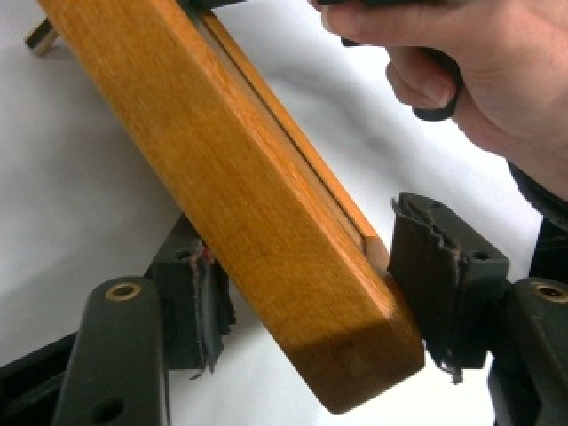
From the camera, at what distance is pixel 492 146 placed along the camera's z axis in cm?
19.5

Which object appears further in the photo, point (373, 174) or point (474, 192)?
point (474, 192)

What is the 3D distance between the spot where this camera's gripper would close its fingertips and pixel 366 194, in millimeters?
118

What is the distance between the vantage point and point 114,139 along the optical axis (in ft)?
0.50

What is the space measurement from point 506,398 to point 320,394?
0.115 ft

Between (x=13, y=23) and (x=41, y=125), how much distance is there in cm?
4.8

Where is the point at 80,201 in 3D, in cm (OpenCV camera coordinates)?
(-7.2, -0.4, 13.4)

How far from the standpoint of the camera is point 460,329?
0.08 m

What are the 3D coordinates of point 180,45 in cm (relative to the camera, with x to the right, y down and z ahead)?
(-2.1, -3.4, 7.6)

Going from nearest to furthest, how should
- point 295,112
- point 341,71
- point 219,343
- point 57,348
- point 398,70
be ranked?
1. point 57,348
2. point 219,343
3. point 398,70
4. point 295,112
5. point 341,71

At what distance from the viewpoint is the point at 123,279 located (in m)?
0.07

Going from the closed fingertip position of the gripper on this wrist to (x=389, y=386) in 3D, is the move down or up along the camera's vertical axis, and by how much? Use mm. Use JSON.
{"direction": "down", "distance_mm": 29}

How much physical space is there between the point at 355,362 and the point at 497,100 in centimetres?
13.7

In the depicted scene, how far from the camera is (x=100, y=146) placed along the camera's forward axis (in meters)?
0.15

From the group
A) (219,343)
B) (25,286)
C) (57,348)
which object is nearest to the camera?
(57,348)

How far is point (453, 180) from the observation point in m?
0.28

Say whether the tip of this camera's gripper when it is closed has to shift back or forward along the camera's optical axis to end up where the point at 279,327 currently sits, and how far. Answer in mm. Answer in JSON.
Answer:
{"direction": "back", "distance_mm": 33}

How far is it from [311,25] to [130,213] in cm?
20.3

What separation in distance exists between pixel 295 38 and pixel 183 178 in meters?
0.21

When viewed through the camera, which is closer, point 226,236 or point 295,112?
point 226,236

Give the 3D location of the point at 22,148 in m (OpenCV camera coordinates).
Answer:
(-0.091, -0.023, 0.131)

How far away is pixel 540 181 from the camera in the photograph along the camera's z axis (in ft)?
0.67

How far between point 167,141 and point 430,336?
6.9 centimetres

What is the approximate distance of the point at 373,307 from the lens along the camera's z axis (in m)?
0.08

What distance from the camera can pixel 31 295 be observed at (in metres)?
0.11

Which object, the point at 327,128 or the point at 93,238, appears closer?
the point at 93,238

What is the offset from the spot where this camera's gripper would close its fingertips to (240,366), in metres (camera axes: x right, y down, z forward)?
(-0.023, 0.048, 0.025)
